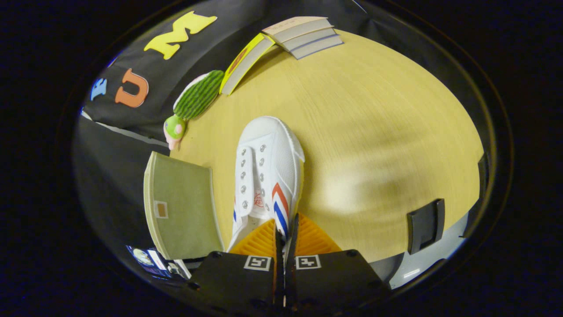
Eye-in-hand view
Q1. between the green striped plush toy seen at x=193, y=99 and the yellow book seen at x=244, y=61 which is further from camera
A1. The green striped plush toy

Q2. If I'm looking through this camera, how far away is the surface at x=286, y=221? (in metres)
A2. About 0.121 m

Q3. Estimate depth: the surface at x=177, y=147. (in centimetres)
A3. About 60.0 cm

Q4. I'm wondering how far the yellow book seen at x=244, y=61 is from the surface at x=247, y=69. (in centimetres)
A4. About 3.6 cm

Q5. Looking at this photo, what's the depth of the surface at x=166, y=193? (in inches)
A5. About 8.5 in

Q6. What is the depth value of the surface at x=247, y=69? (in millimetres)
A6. About 343 mm

